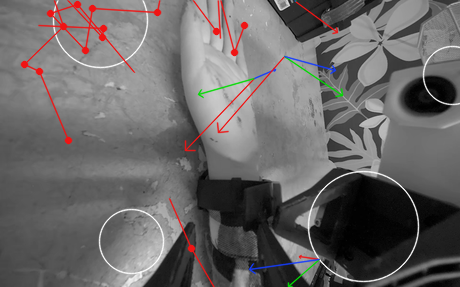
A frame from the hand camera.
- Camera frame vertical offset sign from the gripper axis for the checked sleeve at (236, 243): down
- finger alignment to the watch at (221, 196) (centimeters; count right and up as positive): [-0.5, 0.2]
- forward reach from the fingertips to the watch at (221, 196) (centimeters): 2.5
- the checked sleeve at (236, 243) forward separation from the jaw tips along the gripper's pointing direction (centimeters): 0.8
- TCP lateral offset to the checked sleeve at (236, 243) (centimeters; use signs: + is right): 0.5
